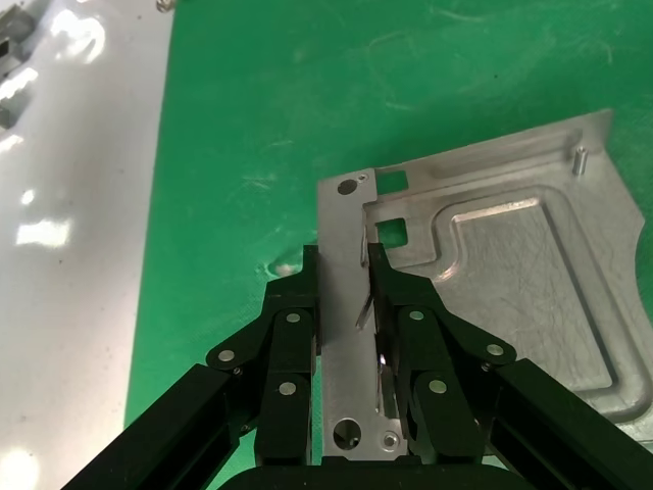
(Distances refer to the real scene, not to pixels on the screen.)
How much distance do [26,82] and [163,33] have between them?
0.181 m

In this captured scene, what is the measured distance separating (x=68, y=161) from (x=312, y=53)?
314mm

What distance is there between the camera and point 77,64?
46.8 cm

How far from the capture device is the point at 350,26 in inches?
10.08

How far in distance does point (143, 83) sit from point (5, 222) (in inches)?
8.58

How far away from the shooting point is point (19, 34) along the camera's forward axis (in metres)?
0.498

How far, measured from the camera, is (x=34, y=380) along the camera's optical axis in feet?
1.363

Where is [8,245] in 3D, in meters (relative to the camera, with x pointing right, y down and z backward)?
(-0.339, 0.000, -0.460)

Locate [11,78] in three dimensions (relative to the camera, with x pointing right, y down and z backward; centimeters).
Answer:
(-35.9, -19.1, -49.4)

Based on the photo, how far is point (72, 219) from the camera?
0.426m

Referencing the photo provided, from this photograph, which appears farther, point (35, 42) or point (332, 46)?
point (35, 42)

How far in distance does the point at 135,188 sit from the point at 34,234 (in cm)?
13.8

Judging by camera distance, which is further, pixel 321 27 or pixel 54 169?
pixel 54 169

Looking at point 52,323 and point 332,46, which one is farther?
point 52,323

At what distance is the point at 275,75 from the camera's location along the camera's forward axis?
26.2cm

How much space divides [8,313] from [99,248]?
138mm

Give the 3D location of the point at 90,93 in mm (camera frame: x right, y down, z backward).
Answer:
(-245, -157, -452)

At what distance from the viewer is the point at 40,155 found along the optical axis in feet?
1.504

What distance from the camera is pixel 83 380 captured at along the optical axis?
0.393m

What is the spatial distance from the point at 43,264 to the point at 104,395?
153mm

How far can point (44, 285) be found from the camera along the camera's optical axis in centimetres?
42.9
